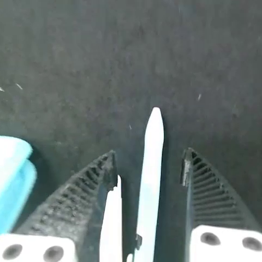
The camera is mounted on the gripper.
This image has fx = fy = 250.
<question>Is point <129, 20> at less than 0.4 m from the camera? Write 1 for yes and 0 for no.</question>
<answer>1</answer>
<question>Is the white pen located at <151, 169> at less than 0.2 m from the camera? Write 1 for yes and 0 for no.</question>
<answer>1</answer>
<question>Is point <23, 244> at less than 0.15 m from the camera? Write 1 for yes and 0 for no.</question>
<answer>1</answer>
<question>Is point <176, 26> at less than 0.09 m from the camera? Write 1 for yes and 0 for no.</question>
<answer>0</answer>
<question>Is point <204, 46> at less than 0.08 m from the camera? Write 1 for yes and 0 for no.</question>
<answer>0</answer>
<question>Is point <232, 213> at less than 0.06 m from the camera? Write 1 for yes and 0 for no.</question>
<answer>0</answer>
